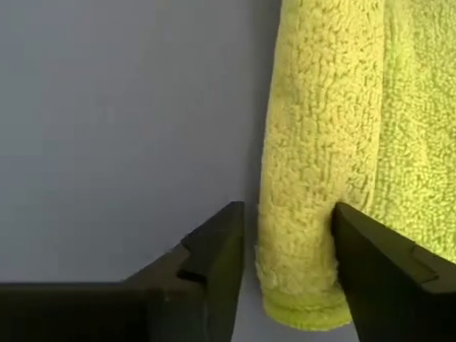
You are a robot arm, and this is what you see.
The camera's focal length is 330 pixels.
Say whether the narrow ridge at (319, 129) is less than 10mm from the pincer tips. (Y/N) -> N
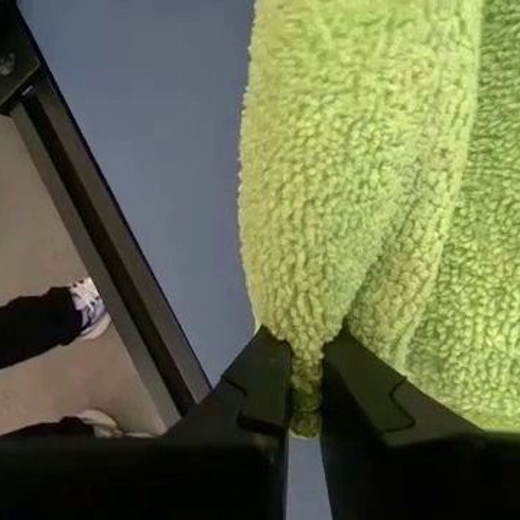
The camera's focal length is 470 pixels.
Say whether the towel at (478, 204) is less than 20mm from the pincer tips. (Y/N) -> N
